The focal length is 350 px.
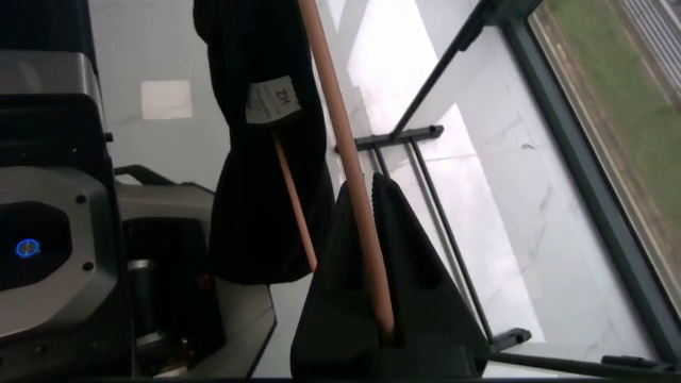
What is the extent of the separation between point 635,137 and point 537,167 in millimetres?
303

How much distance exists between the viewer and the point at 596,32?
3.979 ft

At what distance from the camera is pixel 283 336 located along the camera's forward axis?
908mm

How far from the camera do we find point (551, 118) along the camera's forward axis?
1.337 m

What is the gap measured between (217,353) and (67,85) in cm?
54.1

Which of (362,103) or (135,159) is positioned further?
(362,103)

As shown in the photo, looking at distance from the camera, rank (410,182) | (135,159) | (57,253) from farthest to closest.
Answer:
1. (410,182)
2. (135,159)
3. (57,253)

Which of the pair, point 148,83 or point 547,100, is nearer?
point 148,83

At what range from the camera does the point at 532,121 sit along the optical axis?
134.1 cm

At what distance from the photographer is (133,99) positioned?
3.311 ft

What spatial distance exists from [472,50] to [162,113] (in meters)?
1.204

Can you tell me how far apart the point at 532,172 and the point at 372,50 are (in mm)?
746

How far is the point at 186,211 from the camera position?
73.8 centimetres

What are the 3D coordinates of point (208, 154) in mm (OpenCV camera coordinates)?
(-384, -109, 1012)

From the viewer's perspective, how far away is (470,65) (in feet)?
4.536

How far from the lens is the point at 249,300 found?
0.709 metres

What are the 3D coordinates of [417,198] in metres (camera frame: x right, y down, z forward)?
(0.259, 0.021, 1.133)

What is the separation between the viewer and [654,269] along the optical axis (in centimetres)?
113.6

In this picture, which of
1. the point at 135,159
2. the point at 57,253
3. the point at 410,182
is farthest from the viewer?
the point at 410,182

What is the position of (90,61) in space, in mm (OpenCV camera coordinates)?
(-251, -132, 344)

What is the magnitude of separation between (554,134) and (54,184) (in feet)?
4.981

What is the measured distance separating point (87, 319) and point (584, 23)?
1638 mm

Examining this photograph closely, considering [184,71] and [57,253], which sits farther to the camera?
[184,71]
